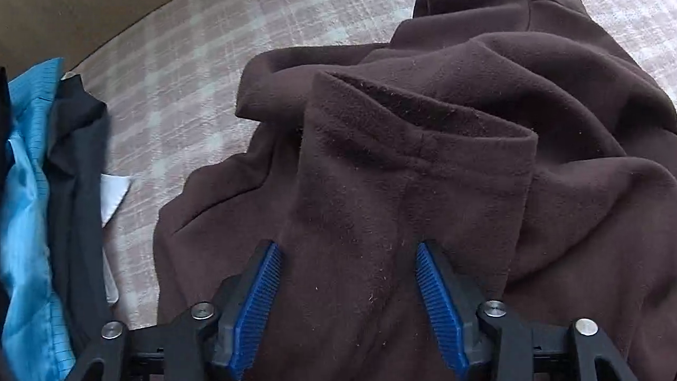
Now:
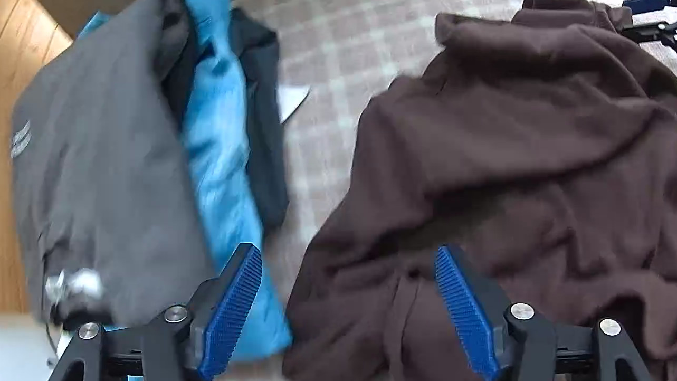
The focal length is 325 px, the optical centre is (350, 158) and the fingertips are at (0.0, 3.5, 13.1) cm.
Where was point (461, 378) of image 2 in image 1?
out of view
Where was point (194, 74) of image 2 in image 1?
[5, 182]
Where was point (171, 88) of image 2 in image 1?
out of view
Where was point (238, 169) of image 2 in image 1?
[41, 304]
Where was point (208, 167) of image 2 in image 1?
[8, 308]
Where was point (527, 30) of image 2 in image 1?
[408, 57]
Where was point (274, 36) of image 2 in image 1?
[103, 109]
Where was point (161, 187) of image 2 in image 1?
out of view
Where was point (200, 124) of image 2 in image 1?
[8, 248]
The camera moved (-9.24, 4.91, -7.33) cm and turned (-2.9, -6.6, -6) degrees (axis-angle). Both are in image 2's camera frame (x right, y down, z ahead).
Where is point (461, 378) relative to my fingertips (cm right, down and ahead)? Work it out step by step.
Match in image 1: out of view, so can't triangulate
Depth ≈ 16.1 cm
Right of the camera ≈ 7.0 cm
Down from the camera ≈ 13.8 cm
Offset = (right, down, depth) - fingertips = (7.0, 13.8, 16.1) - (0.0, 3.5, 13.1) = (7.0, 10.3, 3.0) cm
Would the fingertips close on that exact spot? no
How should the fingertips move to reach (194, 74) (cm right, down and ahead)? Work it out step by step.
Match in image 1: (5, 182)
Lens distortion: too large to triangulate
Depth ≈ 20.7 cm
Right of the camera ≈ -11.2 cm
Down from the camera ≈ -6.0 cm
Offset = (right, down, depth) - fingertips = (-11.2, -6.0, 20.7) - (0.0, 3.5, 13.1) = (-11.2, -9.5, 7.6) cm
Would the fingertips close on that exact spot? no
